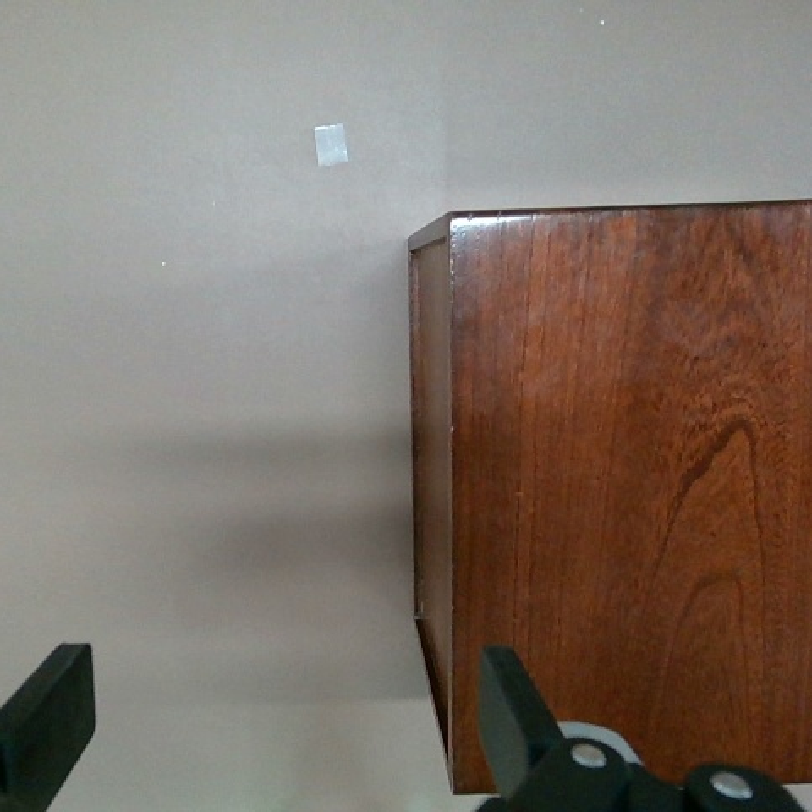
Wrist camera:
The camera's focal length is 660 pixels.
Say whether the arm needs to shift left or right to align with the box at (645, 491).
Right
How far forward is the box at (645, 491), measured from the fingertips along where the gripper points?
19.6 centimetres
